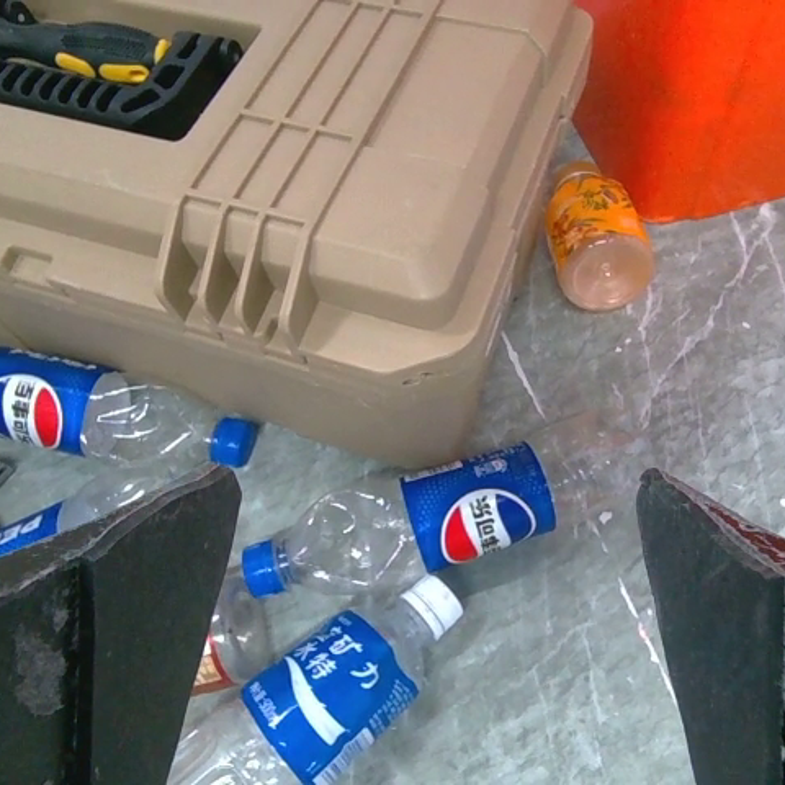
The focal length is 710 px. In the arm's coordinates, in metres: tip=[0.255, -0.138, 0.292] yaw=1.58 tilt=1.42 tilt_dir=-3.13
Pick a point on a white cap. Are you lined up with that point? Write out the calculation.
White cap: at (429, 597)
Where the gripper would land if lowered straight down: (457, 685)
Error right in the picture ≈ -0.015 m
Error up in the picture ≈ 0.040 m
Picture right, in the arm's axes = (cos(yaw), sin(yaw)) = (cos(1.58), sin(1.58)) = (-0.009, 1.000)
Picture up, in the arm's axes = (-sin(yaw), cos(yaw)) = (-1.000, -0.009)
Move = error right · picture right + error up · picture up = -0.015 · (-0.009, 1.000) + 0.040 · (-1.000, -0.009) = (-0.040, -0.015) m
Target = tip + move = (0.255, -0.138) + (-0.040, -0.015) = (0.215, -0.153) m
Distance to move = √((-0.040)² + (-0.015)²) = 0.043 m
Lined up (within 0.02 m)? 0.043 ≥ 0.02, so no
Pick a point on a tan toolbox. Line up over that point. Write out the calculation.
Tan toolbox: at (270, 260)
Where the gripper would land if lowered straight down: (457, 685)
Error right in the picture ≈ -0.069 m
Error up in the picture ≈ 0.121 m
Picture right, in the arm's axes = (cos(yaw), sin(yaw)) = (cos(1.58), sin(1.58)) = (-0.009, 1.000)
Picture up, in the arm's axes = (-sin(yaw), cos(yaw)) = (-1.000, -0.009)
Move = error right · picture right + error up · picture up = -0.069 · (-0.009, 1.000) + 0.121 · (-1.000, -0.009) = (-0.120, -0.070) m
Target = tip + move = (0.255, -0.138) + (-0.120, -0.070) = (0.135, -0.208) m
Distance to move = √((-0.120)² + (-0.070)²) = 0.139 m
Lined up to begin with (within 0.02 m)? 0.139 ≥ 0.02, so no
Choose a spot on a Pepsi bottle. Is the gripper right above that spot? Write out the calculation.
Pepsi bottle: at (64, 404)
Where the gripper would land if lowered straight down: (457, 685)
Error right in the picture ≈ -0.235 m
Error up in the picture ≈ 0.145 m
Picture right, in the arm's axes = (cos(yaw), sin(yaw)) = (cos(1.58), sin(1.58)) = (-0.009, 1.000)
Picture up, in the arm's axes = (-sin(yaw), cos(yaw)) = (-1.000, -0.009)
Move = error right · picture right + error up · picture up = -0.235 · (-0.009, 1.000) + 0.145 · (-1.000, -0.009) = (-0.143, -0.236) m
Target = tip + move = (0.255, -0.138) + (-0.143, -0.236) = (0.112, -0.374) m
Distance to move = √((-0.143)² + (-0.236)²) = 0.276 m
Lined up (within 0.02 m)? 0.276 ≥ 0.02, so no
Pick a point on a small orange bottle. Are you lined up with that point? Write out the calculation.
Small orange bottle: at (597, 241)
Where the gripper would land if lowered straight down: (457, 685)
Error right in the picture ≈ 0.086 m
Error up in the picture ≈ 0.250 m
Picture right, in the arm's axes = (cos(yaw), sin(yaw)) = (cos(1.58), sin(1.58)) = (-0.009, 1.000)
Picture up, in the arm's axes = (-sin(yaw), cos(yaw)) = (-1.000, -0.009)
Move = error right · picture right + error up · picture up = 0.086 · (-0.009, 1.000) + 0.250 · (-1.000, -0.009) = (-0.251, 0.084) m
Target = tip + move = (0.255, -0.138) + (-0.251, 0.084) = (0.004, -0.054) m
Distance to move = √((-0.251)² + 0.084²) = 0.265 m
Lined up (within 0.02 m)? 0.265 ≥ 0.02, so no
